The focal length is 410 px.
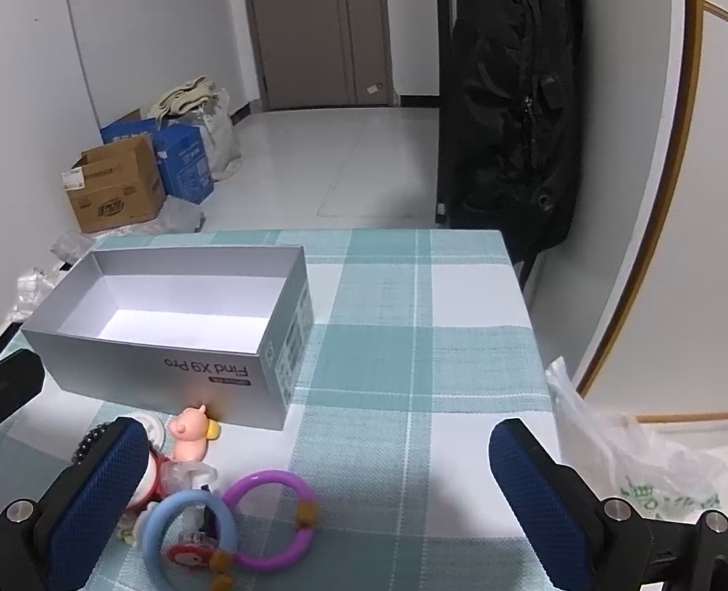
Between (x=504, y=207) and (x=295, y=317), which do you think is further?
(x=504, y=207)

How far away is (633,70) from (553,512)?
40.5 centimetres

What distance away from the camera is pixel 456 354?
0.855 feet

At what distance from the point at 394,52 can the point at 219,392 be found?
2.453 meters

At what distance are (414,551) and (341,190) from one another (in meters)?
1.370

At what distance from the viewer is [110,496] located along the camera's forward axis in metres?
0.070

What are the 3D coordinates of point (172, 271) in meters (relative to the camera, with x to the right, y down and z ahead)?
(-0.142, -0.018, 0.281)

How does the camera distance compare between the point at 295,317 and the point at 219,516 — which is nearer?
the point at 219,516

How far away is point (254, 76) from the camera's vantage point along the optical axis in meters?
2.275

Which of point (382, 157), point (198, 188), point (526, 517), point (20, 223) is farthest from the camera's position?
point (382, 157)

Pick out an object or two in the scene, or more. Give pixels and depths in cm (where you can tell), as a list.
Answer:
- empty silver box [178,354]: 19.0 cm
- black backpack [514,108]: 40.8 cm
- plastic bag [637,467]: 40.0 cm
- blue ring [188,547]
- purple ring [271,520]

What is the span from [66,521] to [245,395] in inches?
5.94

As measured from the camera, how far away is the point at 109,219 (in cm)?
103.3

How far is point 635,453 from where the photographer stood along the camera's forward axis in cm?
47.3

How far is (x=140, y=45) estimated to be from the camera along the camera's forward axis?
124.9 cm

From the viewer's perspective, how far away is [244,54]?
7.113ft

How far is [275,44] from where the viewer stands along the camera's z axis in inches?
84.96

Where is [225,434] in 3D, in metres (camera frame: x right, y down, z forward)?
(-0.079, 0.081, 0.220)
